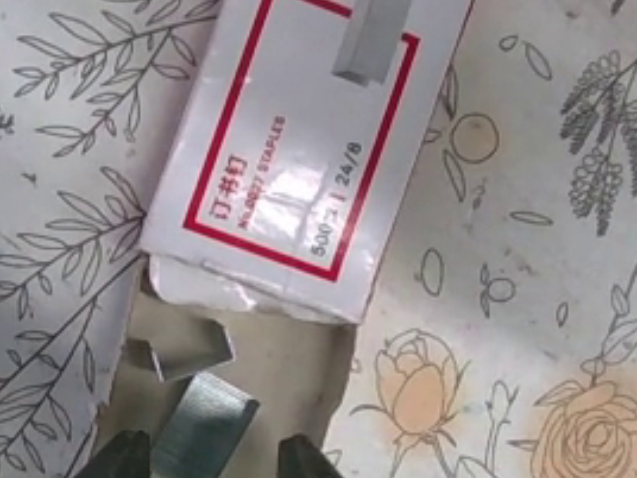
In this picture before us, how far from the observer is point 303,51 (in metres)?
0.15

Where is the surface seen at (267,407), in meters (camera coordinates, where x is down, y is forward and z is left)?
(0.030, 0.161, 0.009)

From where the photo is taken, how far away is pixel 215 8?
162 mm

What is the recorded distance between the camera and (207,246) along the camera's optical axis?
0.15 metres

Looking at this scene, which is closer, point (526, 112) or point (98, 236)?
point (98, 236)

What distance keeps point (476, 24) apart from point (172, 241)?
0.07m

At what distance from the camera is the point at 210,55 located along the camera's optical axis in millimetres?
150

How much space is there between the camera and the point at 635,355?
18.3 centimetres

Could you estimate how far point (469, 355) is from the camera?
0.570ft

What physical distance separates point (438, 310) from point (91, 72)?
0.07 meters

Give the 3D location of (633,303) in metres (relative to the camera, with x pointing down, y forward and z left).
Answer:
(0.013, 0.183, -0.060)

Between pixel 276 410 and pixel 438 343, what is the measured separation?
1.29 inches

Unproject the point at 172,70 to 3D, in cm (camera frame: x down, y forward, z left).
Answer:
(-2.9, 16.0, 2.5)

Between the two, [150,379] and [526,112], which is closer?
[150,379]

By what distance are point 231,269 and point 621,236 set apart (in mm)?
79

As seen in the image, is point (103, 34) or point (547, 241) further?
point (547, 241)

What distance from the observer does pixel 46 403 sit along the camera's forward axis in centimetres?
15.2

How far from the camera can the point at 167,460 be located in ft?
0.51

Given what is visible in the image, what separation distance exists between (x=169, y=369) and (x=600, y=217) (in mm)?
86

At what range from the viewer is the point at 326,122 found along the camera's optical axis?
0.15 m

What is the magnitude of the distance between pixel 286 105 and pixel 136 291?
0.131 ft
